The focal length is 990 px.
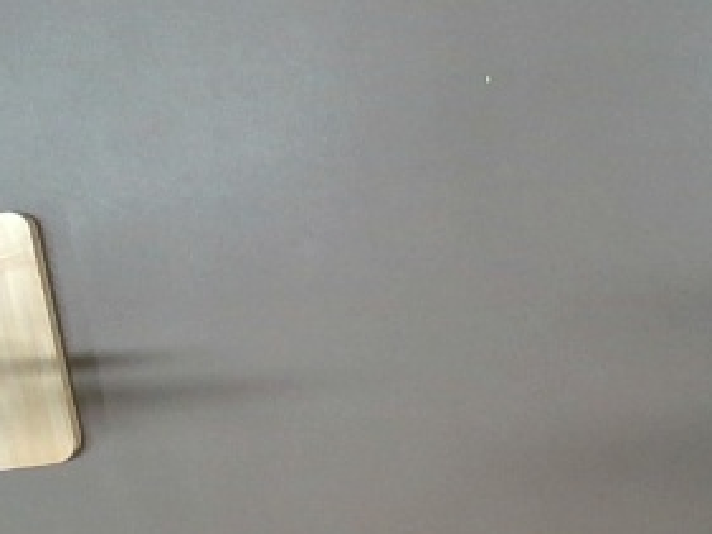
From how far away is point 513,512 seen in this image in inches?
24.47

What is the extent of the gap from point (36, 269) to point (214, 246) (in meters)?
0.110

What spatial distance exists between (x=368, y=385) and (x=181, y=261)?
0.140 m

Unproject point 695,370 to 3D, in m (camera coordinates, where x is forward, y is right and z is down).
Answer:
(0.608, 0.215, 0.066)

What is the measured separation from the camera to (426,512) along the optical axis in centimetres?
62.6

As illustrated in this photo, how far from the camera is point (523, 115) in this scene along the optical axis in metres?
0.606

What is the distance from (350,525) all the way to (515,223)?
0.724ft

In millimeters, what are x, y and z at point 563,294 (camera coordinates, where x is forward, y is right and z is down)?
(611, 130, 18)

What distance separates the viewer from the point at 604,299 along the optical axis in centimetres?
60.9

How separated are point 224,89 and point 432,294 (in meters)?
0.176

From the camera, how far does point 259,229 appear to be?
2.041 feet

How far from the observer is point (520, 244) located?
24.05 inches

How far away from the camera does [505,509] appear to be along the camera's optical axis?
2.040 feet

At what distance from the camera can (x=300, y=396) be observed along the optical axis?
2.057 feet

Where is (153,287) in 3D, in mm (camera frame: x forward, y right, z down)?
(629, -126, 15)

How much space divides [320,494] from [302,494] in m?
0.012

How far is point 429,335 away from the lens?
0.619m

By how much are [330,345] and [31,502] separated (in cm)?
22.6
